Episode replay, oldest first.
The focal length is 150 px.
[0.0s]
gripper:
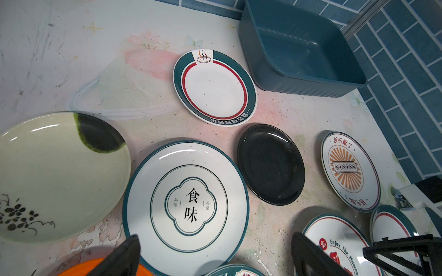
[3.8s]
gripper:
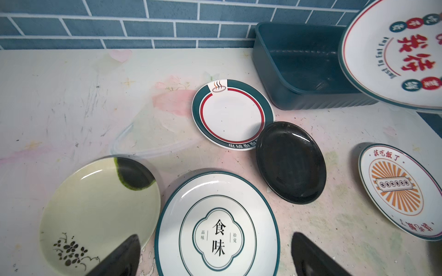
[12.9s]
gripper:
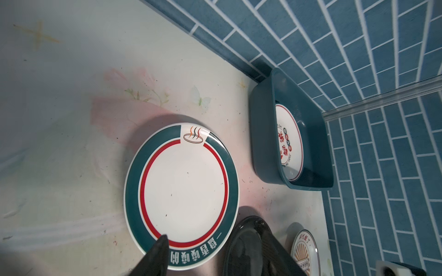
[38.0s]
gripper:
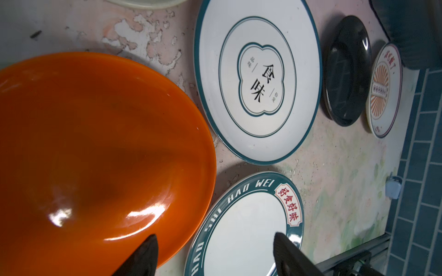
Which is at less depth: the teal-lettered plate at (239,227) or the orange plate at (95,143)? The orange plate is nearer the lens.
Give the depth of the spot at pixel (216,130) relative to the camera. I'd estimate 139 millimetres.
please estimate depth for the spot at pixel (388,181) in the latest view Somewhere near 457 millimetres.
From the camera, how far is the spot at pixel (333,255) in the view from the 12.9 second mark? Looks like 621 millimetres.
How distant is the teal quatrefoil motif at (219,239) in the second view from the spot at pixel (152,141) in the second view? Roughly 200 millimetres in a straight line.
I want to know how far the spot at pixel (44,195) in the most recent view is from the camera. Depth: 97 millimetres.
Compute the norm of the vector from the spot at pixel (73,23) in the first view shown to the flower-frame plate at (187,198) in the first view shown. approx 362 millimetres
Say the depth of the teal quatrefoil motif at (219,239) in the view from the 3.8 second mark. Close to 240 millimetres.
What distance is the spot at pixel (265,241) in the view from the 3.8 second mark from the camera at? 247 millimetres, roughly.
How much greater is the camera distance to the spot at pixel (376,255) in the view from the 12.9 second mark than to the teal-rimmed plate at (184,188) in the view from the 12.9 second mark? About 303 millimetres further away.
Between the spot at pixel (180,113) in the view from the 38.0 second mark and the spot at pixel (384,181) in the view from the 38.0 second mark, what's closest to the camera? The spot at pixel (180,113) in the view from the 38.0 second mark is closer.
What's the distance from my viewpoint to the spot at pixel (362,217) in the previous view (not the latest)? The spot at pixel (362,217) in the previous view (not the latest) sits about 571 millimetres away.
